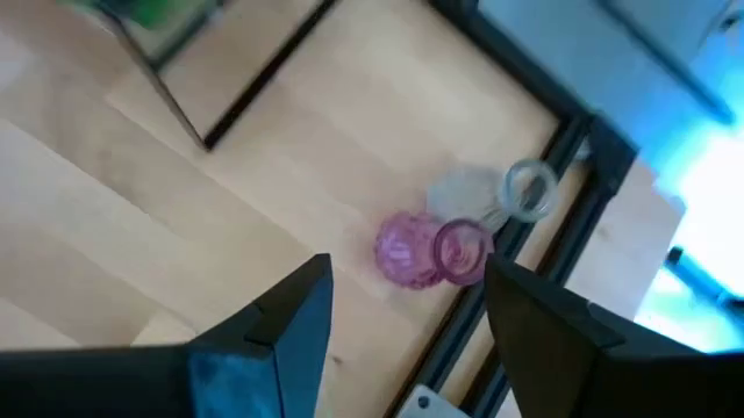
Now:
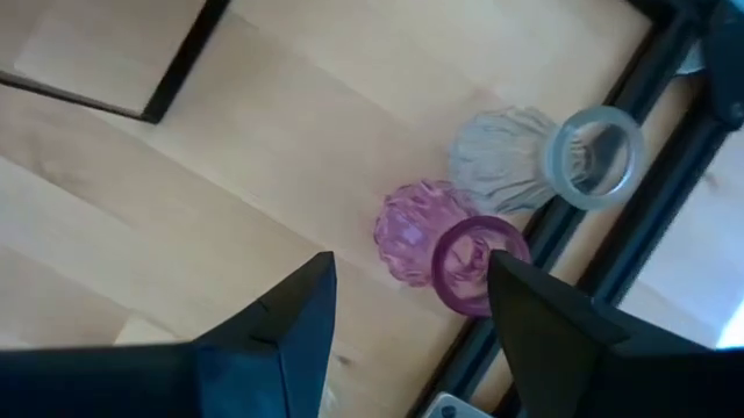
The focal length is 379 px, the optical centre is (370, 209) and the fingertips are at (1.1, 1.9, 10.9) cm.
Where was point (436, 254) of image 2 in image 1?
[434, 243]
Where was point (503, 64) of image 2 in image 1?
[463, 137]
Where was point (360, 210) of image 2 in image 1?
[358, 232]
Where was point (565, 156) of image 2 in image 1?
[513, 187]
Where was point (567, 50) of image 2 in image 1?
[506, 132]
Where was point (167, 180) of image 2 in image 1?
[209, 197]
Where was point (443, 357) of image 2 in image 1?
[418, 358]
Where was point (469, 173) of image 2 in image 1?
[444, 203]
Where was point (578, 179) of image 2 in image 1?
[522, 203]
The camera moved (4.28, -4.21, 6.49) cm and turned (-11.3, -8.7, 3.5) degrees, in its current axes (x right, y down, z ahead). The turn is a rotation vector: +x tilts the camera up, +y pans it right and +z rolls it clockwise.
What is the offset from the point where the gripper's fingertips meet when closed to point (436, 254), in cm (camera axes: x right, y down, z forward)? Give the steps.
In image 1: (434, 243)
Lens distortion: small
Without the rotation = (434, 243) rotated by (11.3, 8.7, -3.5) degrees = (495, 162)
Disparity in y = 162 - 254 = -92 px
Pixels from centre = 162 - 209 = -47 px
Depth = (focal length · move down - pixels from centre · move ahead) / disparity = (379 · (-4.21) - (-47) · 6.49) / (-92) = (-1595.59 - (-305.03)) / (-92) = -1290.56 / (-92) = 14.0 cm
Right of the camera = (x - centre x) · depth / focal length = (436 - 370) · 14.0 / 379 = 2.4 cm
Down from the camera = (y - centre y) · depth / focal length = (254 - 209) · 14.0 / 379 = 1.7 cm
From the fingertips = (right, down, depth) - fingertips = (2.4, 1.7, 14.0) - (1.1, 1.9, 10.9) = (1.3, -0.2, 3.1) cm
Between the fingers? no
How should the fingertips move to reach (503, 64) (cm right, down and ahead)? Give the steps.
In image 1: (463, 137)
Lens distortion: small
Without the rotation = (463, 137) rotated by (11.3, 8.7, -3.5) degrees = (528, 41)
Disparity in x = 528 - 503 = 25 px
Pixels from centre = 528 - 370 = 158 px
Depth = (focal length · move right - pixels from centre · move ahead) / disparity = (379 · 4.28 - 158 · 6.49) / 25 = (1622.12 - 1025.42) / 25 = 596.7 / 25 = 23.9 cm
Right of the camera = (x - centre x) · depth / focal length = (503 - 370) · 23.9 / 379 = 8.4 cm
Down from the camera = (y - centre y) · depth / focal length = (64 - 209) · 23.9 / 379 = -9.1 cm
From the fingertips = (right, down, depth) - fingertips = (8.4, -9.1, 23.9) - (1.1, 1.9, 10.9) = (7.3, -11.0, 13.0) cm
Between the fingers? no
